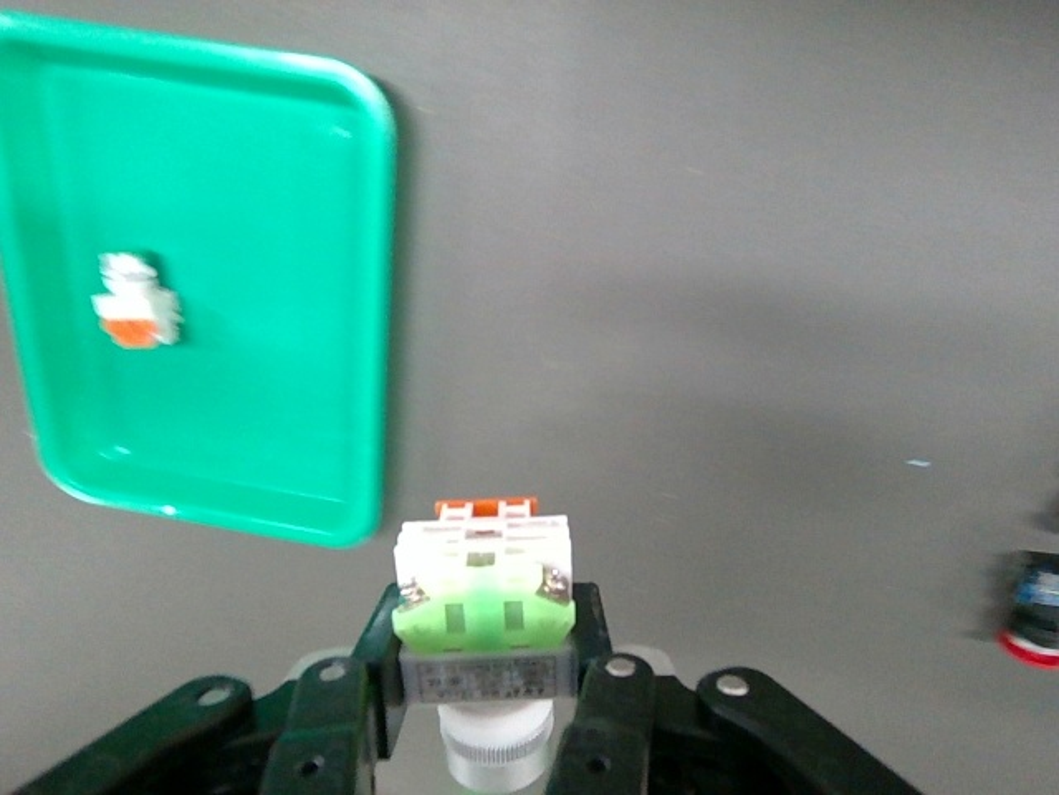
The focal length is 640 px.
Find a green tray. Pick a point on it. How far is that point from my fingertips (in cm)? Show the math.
Where the fingertips would meet: pixel (494, 647), depth ≈ 16.4 cm
Green tray: pixel (234, 164), depth ≈ 41.5 cm
Ahead = object depth − fingertip depth = 41.5 − 16.4 = 25.1 cm
Right of the fingertips ≈ -18.6 cm
Down from the fingertips ≈ -21.9 cm
Straight-line distance = √(ahead² + right² + down²) = √(25.1² + (-18.6)² + (-21.9)²) = 38.2 cm
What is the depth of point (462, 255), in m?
0.420
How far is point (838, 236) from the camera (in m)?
0.388
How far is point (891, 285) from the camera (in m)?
0.395
